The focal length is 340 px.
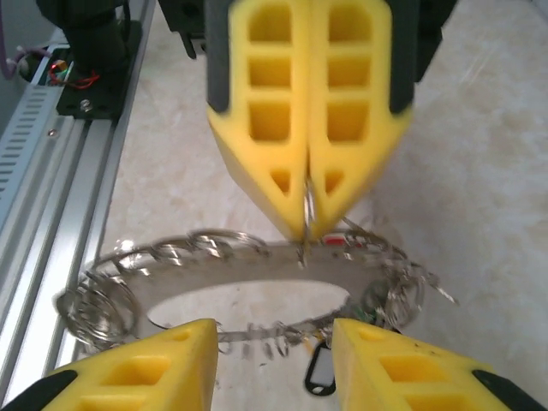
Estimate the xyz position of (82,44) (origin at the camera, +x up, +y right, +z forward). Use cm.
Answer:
(19.2, -22.3, 38.7)

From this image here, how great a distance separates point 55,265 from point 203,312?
140 millimetres

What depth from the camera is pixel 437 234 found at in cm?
34.8

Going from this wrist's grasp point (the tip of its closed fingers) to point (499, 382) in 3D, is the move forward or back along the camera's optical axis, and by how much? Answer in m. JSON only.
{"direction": "back", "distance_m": 0.033}

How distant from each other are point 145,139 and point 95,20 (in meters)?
0.142

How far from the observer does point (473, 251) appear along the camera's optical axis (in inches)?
13.38

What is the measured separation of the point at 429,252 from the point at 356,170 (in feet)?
0.960

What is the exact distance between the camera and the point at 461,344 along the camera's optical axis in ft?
0.947

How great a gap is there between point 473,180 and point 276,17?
38.7cm

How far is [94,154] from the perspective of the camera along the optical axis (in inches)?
14.43

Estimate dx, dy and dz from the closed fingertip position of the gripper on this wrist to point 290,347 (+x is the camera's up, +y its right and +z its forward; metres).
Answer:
(-0.078, 0.013, 0.182)

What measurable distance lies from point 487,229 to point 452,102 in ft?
0.672

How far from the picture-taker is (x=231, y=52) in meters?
0.082

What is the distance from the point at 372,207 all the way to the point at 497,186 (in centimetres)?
16.2

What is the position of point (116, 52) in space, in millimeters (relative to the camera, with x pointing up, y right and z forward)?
(194, -196, 414)

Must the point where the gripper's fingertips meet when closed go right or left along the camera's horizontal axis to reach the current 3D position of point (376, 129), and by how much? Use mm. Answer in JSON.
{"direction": "right", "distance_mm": 24}

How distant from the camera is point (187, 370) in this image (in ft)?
0.219

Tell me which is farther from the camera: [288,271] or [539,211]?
[539,211]

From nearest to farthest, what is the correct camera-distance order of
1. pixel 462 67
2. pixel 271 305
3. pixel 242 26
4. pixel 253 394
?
pixel 242 26 < pixel 253 394 < pixel 271 305 < pixel 462 67

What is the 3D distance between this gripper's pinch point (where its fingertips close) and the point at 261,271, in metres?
0.019

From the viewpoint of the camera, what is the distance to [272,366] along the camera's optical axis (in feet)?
0.875

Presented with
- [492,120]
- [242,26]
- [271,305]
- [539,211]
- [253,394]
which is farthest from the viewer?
[492,120]

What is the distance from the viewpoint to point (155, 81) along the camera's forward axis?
436 mm

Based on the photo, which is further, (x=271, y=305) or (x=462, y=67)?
(x=462, y=67)

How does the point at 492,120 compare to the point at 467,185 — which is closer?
the point at 467,185

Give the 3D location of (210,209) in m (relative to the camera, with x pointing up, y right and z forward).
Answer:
(0.000, -0.064, 0.340)

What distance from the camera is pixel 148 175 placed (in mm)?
355
